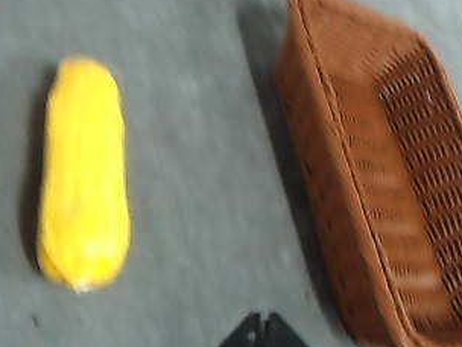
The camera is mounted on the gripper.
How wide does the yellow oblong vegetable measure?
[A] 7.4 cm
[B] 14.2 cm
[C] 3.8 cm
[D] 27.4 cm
C

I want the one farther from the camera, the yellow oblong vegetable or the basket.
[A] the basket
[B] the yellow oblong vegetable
A

